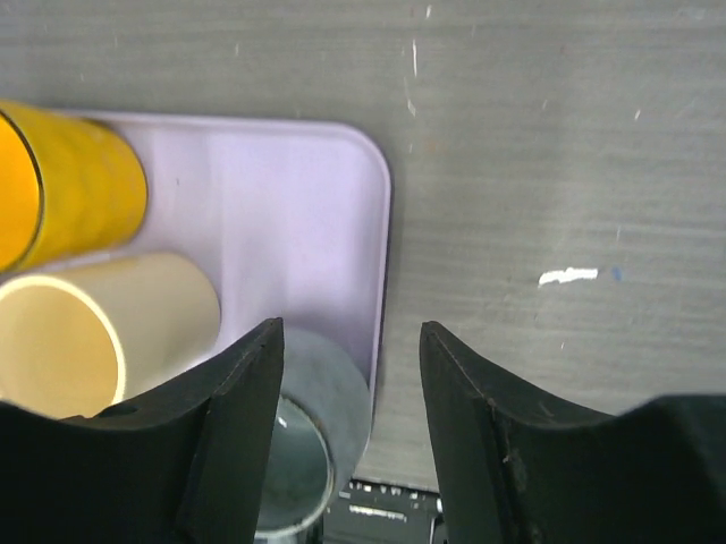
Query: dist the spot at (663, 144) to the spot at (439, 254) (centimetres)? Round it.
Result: A straight line from the spot at (663, 144) to the spot at (439, 254) would be 13 centimetres long.
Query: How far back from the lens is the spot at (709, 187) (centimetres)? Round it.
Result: The distance between the lens and the spot at (709, 187) is 23 centimetres.
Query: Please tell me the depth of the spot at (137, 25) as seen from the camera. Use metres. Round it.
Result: Along the camera's viewing axis, the spot at (137, 25) is 0.27 metres out.
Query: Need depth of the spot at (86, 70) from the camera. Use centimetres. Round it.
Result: In camera coordinates, the spot at (86, 70) has a depth of 28 centimetres.
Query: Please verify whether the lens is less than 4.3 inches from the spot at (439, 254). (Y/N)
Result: N
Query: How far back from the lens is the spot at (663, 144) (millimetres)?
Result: Relative to the camera, the spot at (663, 144) sits at a depth of 233 millimetres.
